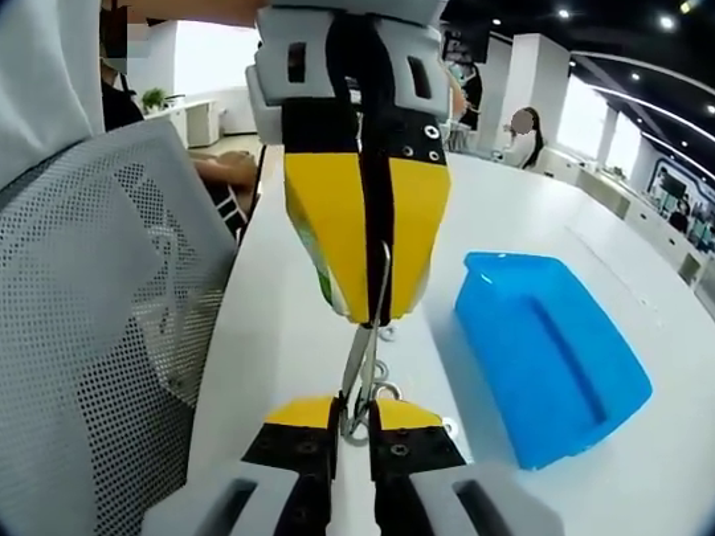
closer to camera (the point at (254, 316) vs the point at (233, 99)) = The point at (254, 316).
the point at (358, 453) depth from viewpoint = 13 cm.
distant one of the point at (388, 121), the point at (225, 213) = The point at (225, 213).
